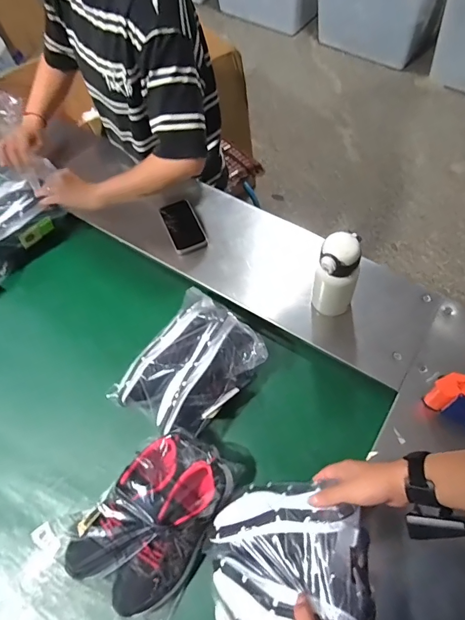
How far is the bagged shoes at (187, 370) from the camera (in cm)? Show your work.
Edges: (245, 323), (161, 434)
Physical size ≈ 25.6 cm
Size in the image = √((245 − 161)² + (434 − 323)²) = 139 px
Focal length ≈ 400 px
Distance = focal length × physical size / size in the image = 400 × 25.6 / 139 = 73.7 cm
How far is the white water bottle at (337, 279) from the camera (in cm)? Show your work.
Edges: (347, 231), (326, 316)
Physical size ≈ 16.1 cm
Size in the image = √((347 − 326)² + (316 − 231)²) = 88 px
Distance = focal length × physical size / size in the image = 400 × 16.1 / 88 = 73.2 cm
